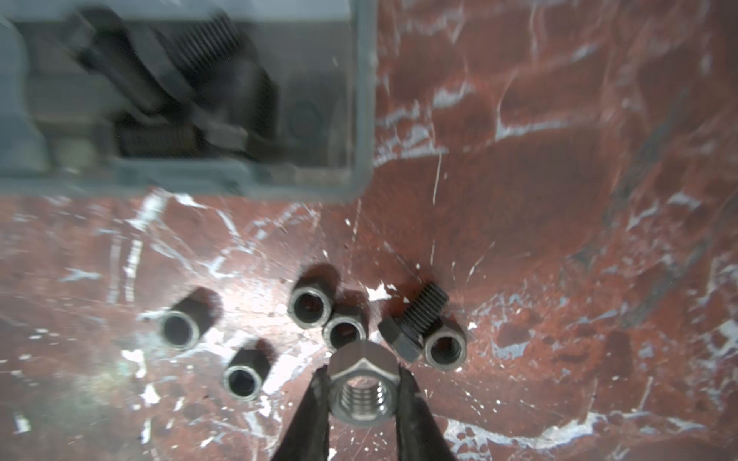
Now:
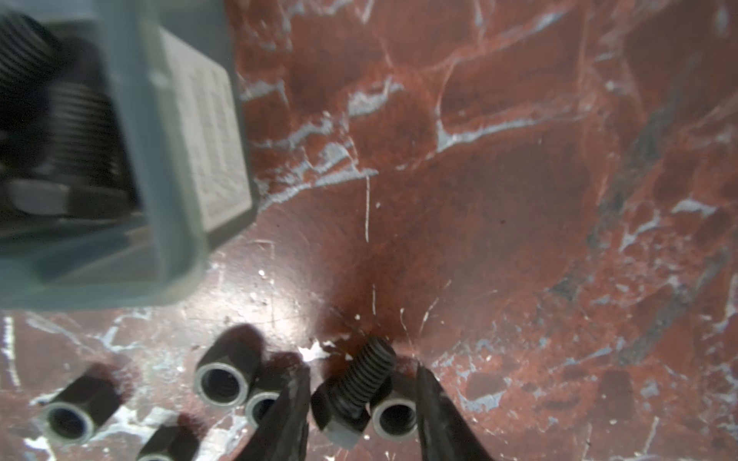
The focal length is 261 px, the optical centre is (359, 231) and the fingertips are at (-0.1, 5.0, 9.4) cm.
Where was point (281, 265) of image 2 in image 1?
[363, 217]
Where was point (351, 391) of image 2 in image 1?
[414, 319]
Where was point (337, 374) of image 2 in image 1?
[396, 313]
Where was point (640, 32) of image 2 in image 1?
[648, 67]
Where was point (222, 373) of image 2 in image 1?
[310, 298]
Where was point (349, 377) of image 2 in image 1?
[412, 308]
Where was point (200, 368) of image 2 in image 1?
[296, 291]
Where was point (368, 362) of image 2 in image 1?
[428, 296]
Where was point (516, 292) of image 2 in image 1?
[545, 257]
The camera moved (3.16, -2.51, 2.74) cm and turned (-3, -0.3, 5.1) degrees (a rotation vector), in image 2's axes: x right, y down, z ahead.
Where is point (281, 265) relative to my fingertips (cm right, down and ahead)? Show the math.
Match in image 1: (363, 217)
Lens distortion: small
With the camera's turn undone = (363, 217) rotated by (3, 0.3, -5.1) degrees = (363, 203)
Shift in x = 363 − 281 = 82 px
Pixels from centre = 363 − 359 = 4 px
Depth = (focal length × move right − pixels from centre × move ahead) / shift = (261 × 3.16 − 4 × 2.74) / 82 = (824.76 − 10.96) / 82 = 813.8 / 82 = 9.9 cm
Right of the camera = (x − centre x) × depth / focal length = (281 − 359) × 9.9 / 261 = -3.0 cm
Down from the camera = (y − centre y) × depth / focal length = (265 − 231) × 9.9 / 261 = 1.3 cm
From the fingertips = (right, down, depth) − fingertips = (-3.0, 1.3, 9.9) − (-0.1, 5.0, 9.4) = (-2.9, -3.7, 0.5) cm
Would the fingertips close on that exact spot? no
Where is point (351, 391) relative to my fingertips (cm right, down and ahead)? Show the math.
Match in image 1: (414, 319)
Lens distortion: small
With the camera's turn undone = (414, 319) rotated by (3, 0.3, -5.1) degrees = (421, 299)
Shift in y = 299 − 391 = -92 px
Pixels from centre = 299 − 231 = 68 px
Depth = (focal length × move down − pixels from centre × move ahead) / shift = (261 × (-2.51) − 68 × 2.74) / (-92) = (-655.11 − 186.32) / (-92) = -841.43 / (-92) = 9.1 cm
Right of the camera ≈ -0.3 cm
Down from the camera ≈ 5.2 cm
From the fingertips = (right, down, depth) − fingertips = (-0.3, 5.2, 9.1) − (-0.1, 5.0, 9.4) = (-0.2, 0.2, -0.3) cm
Would the fingertips close on that exact spot? yes
